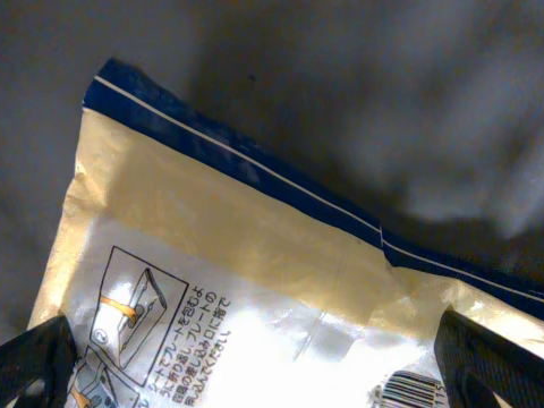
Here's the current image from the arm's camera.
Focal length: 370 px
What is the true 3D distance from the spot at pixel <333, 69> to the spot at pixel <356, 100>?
9 millimeters

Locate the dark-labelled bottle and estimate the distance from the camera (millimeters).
There isn't a dark-labelled bottle in this view.

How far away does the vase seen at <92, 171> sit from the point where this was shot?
I can't find the vase in this picture.

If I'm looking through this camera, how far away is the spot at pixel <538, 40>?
87 millimeters

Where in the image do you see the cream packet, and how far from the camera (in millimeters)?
<256, 282>, 89 millimeters

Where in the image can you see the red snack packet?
This image doesn't seem to have a red snack packet in it.

